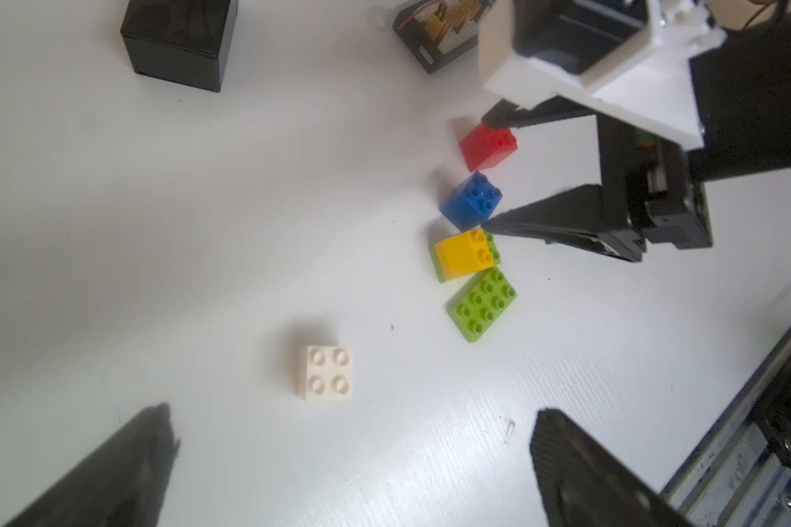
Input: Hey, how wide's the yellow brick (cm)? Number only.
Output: 4.2
